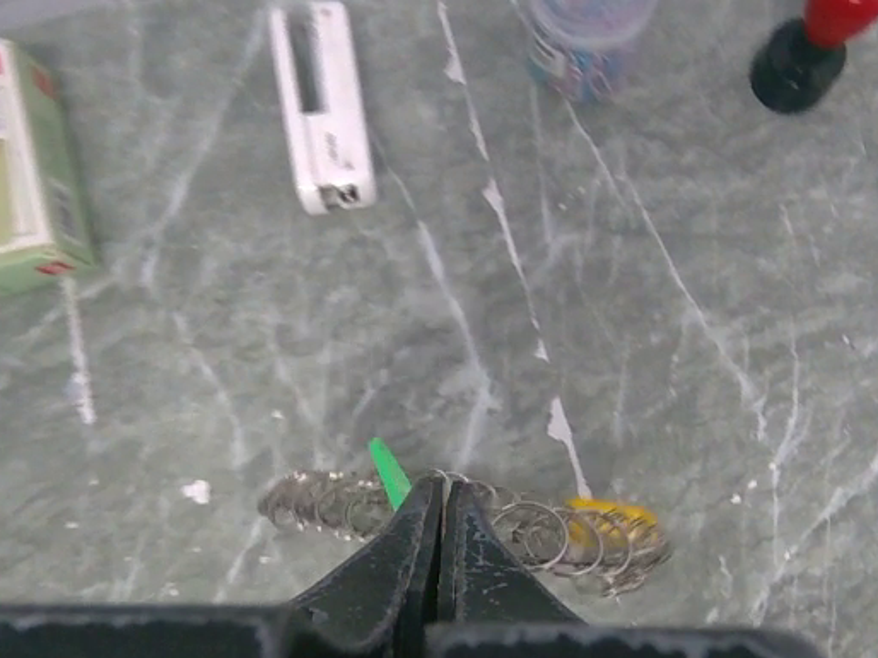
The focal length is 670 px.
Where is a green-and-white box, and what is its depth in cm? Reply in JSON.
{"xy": [2, 163], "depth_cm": 30.8}
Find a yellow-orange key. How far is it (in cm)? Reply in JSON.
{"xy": [612, 513], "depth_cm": 31.1}
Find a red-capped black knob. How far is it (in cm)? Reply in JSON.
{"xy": [817, 36], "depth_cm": 30.1}
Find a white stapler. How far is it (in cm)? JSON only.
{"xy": [323, 103], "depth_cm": 31.9}
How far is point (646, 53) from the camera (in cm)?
35.0
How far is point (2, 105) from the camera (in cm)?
31.2
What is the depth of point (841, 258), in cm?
33.5
